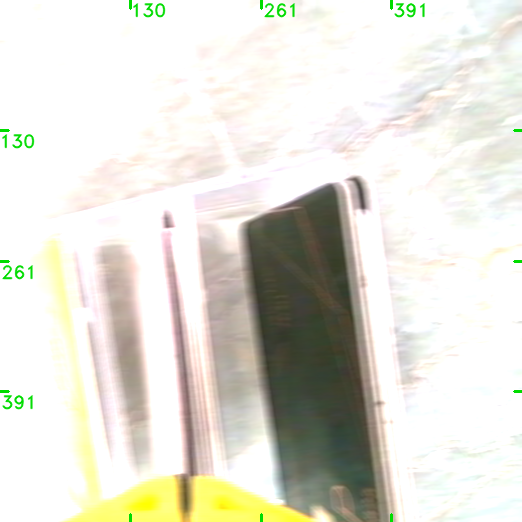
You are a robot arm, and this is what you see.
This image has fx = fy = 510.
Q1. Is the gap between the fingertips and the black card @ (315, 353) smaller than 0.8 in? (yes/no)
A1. No

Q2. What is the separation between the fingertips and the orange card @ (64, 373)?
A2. 3.0 in

